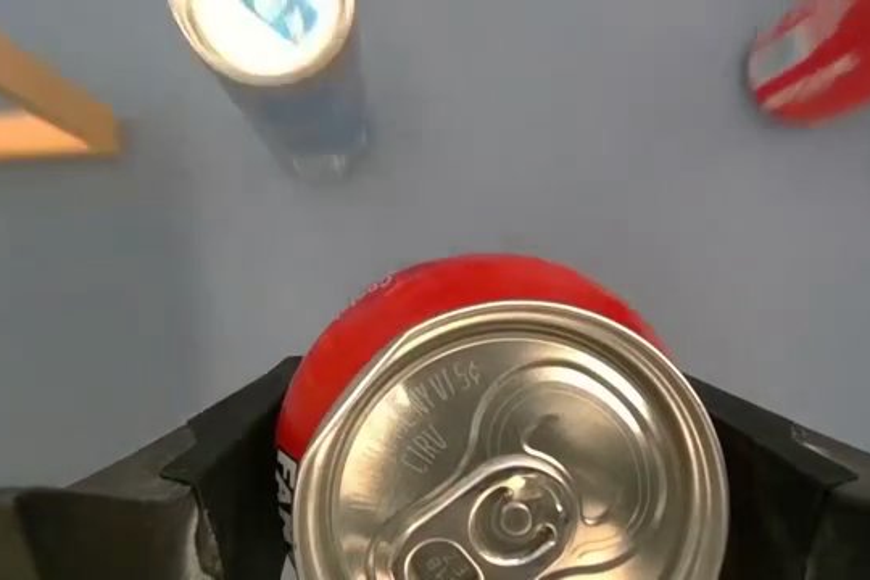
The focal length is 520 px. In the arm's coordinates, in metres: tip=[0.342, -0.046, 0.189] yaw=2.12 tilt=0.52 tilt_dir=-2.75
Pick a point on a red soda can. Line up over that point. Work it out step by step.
Red soda can: at (511, 451)
Where the gripper would land: (475, 386)
Gap right in the image ≈ -0.001 m
Gap up in the image ≈ -0.009 m
Image right, in the arm's axes = (cos(yaw), sin(yaw)) = (cos(2.12), sin(2.12)) = (-0.522, 0.853)
Image up, in the arm's axes = (-sin(yaw), cos(yaw)) = (-0.853, -0.522)
Move = gap right × image right + gap up × image up = -0.001 × (-0.522, 0.853) + (-0.009) × (-0.853, -0.522) = (0.008, 0.004) m
New position = tip + move = (0.342, -0.046) + (0.008, 0.004) = (0.350, -0.042) m
Distance to move = √(0.008² + 0.004²) = 0.009 m
Lined up before the move (within 0.02 m)? 0.009 < 0.02, so yes
